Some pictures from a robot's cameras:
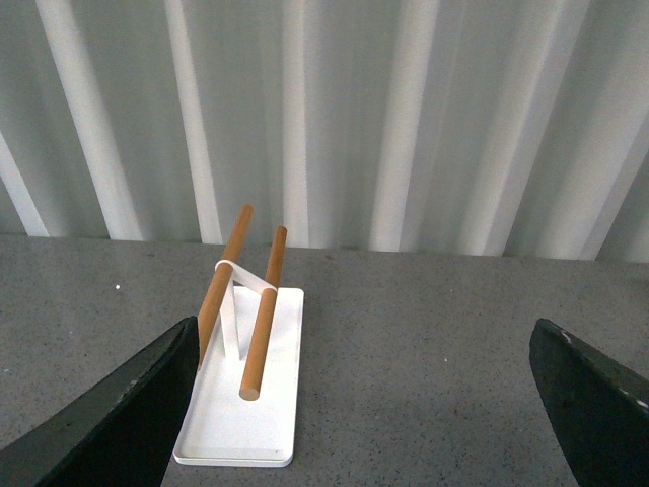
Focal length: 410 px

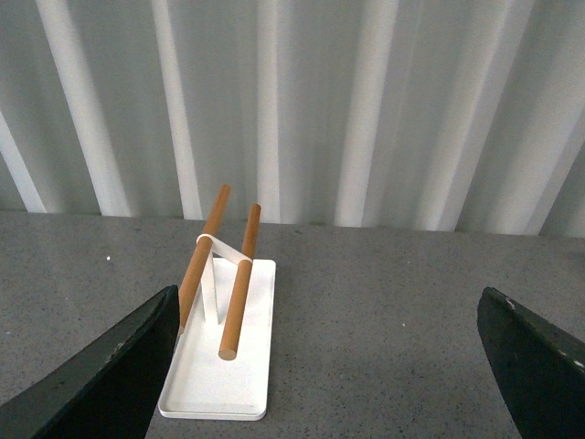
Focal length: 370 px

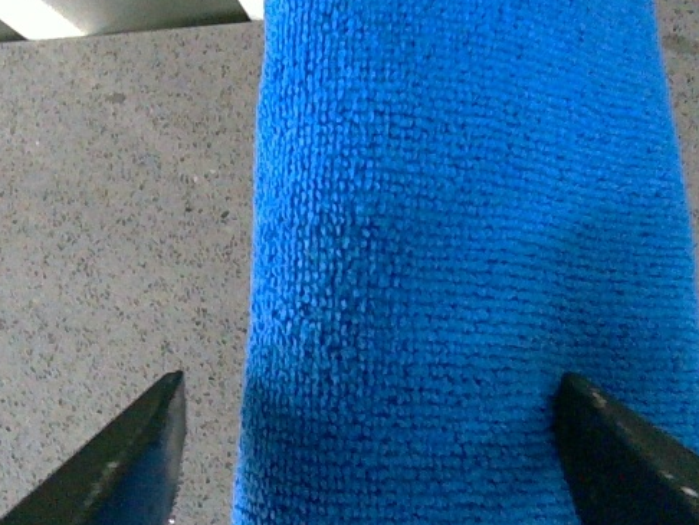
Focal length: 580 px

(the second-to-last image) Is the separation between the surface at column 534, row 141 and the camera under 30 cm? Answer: Nope.
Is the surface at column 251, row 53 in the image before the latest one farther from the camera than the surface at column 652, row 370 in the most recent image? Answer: Yep.
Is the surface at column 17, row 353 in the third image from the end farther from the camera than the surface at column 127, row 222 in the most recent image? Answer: Yep.
